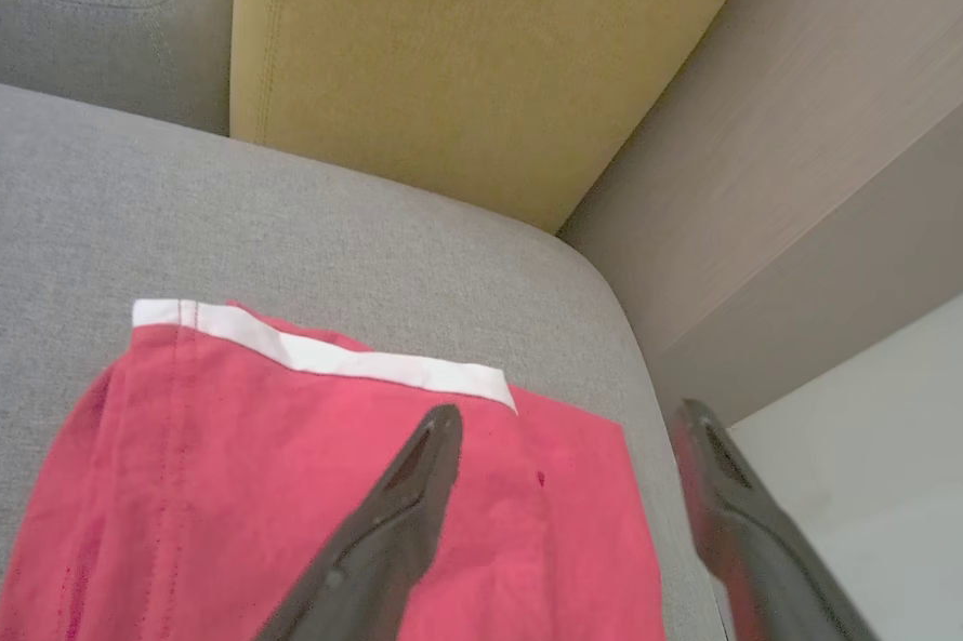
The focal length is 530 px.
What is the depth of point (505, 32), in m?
0.35
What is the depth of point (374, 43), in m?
0.34
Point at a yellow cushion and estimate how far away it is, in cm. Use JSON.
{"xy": [454, 66], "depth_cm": 36.1}
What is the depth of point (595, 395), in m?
0.36
